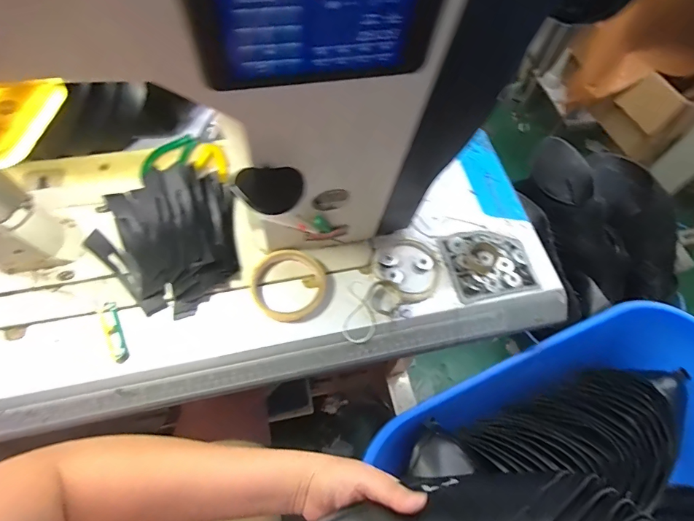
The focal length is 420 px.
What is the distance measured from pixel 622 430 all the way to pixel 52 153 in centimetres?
86.5

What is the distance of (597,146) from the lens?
1.875 m

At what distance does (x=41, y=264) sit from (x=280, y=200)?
0.339m

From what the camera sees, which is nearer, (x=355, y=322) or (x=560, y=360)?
(x=355, y=322)

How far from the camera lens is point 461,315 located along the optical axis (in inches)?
21.03

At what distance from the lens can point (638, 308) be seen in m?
0.632

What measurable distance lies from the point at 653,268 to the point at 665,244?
72 mm

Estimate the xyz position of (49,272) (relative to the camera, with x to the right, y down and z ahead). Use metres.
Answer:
(-0.358, 0.015, 0.506)

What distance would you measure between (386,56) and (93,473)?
14.96 inches

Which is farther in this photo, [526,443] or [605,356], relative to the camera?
[605,356]

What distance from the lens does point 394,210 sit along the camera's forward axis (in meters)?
0.500

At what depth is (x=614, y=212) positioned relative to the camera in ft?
4.072

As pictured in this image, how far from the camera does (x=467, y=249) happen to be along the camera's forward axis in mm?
574

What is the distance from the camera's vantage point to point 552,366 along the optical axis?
0.644 metres

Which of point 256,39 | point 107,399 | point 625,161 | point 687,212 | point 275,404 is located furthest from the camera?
point 687,212

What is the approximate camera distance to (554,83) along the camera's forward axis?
1652mm

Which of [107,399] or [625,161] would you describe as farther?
[625,161]

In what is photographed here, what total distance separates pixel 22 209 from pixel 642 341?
836 millimetres

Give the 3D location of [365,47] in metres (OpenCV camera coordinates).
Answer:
(0.012, -0.134, 0.269)

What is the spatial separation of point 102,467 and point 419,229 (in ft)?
1.455

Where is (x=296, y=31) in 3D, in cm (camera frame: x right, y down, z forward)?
(-3.0, -13.4, 24.9)

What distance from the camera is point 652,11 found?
3.985ft

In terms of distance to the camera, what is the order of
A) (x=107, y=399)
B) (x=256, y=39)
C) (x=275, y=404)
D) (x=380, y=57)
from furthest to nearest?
(x=275, y=404) → (x=107, y=399) → (x=380, y=57) → (x=256, y=39)
